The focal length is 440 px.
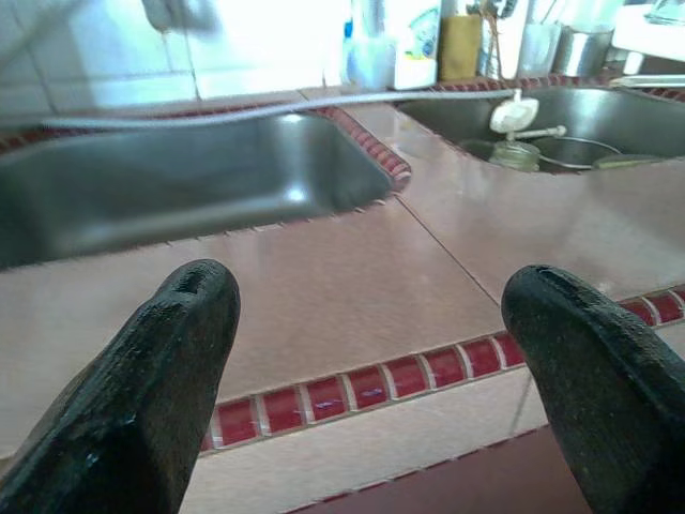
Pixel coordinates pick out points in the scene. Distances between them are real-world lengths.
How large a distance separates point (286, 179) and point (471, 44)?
1.199ft

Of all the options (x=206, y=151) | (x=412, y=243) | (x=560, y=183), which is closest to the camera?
(x=412, y=243)

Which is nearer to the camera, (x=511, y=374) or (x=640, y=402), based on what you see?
(x=640, y=402)

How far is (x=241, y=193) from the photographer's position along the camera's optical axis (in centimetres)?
62.5

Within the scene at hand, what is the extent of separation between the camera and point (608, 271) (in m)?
0.260

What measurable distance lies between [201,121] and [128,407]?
55.5 centimetres

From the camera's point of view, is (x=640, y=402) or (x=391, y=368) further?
(x=391, y=368)

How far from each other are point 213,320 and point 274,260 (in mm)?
191

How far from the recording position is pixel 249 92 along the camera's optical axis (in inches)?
25.26

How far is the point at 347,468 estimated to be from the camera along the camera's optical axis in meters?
0.210

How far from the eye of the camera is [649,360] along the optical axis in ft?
0.206

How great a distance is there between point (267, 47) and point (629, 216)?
1.707 feet

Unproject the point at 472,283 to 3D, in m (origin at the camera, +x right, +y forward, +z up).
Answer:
(0.074, 0.252, -0.017)

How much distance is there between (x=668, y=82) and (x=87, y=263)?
0.797 metres

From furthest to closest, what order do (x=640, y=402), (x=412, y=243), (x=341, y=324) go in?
1. (x=412, y=243)
2. (x=341, y=324)
3. (x=640, y=402)

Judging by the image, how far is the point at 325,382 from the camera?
19.5 centimetres

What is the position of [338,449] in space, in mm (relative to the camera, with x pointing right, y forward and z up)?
(-3, 198, -90)

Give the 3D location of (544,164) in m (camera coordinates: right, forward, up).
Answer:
(0.301, 0.651, 0.136)

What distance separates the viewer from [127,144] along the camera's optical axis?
54.3 centimetres

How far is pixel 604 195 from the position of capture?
0.344m

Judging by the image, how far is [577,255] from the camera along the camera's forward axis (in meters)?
0.274

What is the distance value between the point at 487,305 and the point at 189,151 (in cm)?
47.1

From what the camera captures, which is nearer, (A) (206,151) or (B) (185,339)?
(B) (185,339)
